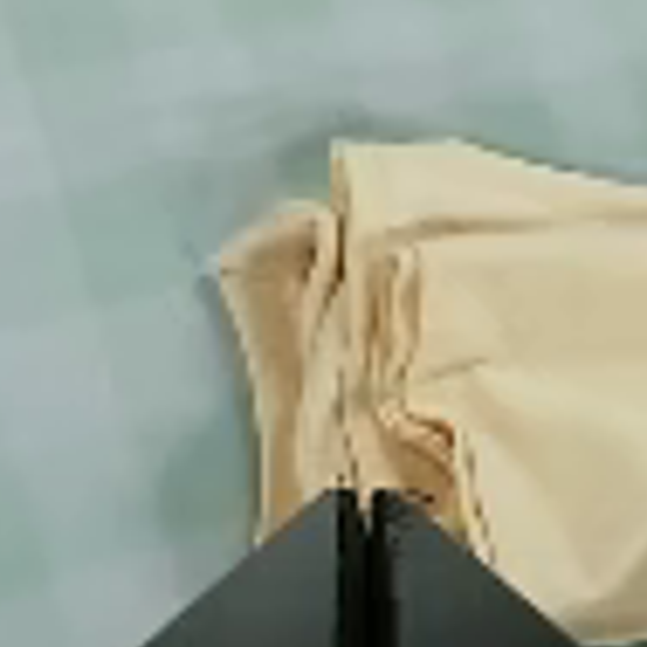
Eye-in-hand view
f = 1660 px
Operator: From the camera, how far is the point at (450, 237)?
1. 1.190 m
2. 0.144 m
3. 0.291 m
4. 0.589 m
Robot: 4.
Operator: Judging from the image, how far is the point at (79, 622) from the point at (230, 402)?
1. 0.049 m
2. 0.086 m
Robot: 2.
Operator: Looking at this photo, what's the depth of the point at (313, 313)?
1. 1.654 m
2. 0.958 m
3. 0.322 m
4. 0.555 m
Robot: 4.
Operator: Estimate the real-world distance between the point at (30, 258) and the point at (313, 313).
1. 0.182 m
2. 0.026 m
3. 0.050 m
4. 0.096 m
Robot: 4.
Operator: Estimate how far from the lens the point at (30, 258) is.
1. 0.522 m
2. 0.240 m
Robot: 1.
Operator: What's the spatial distance between the point at (113, 196) and the point at (450, 237)?
1. 0.062 m
2. 0.031 m
3. 0.125 m
4. 0.248 m
Robot: 3.
Operator: How far from the camera would you say the point at (189, 134) is?
1. 0.363 m
2. 0.553 m
Robot: 2.
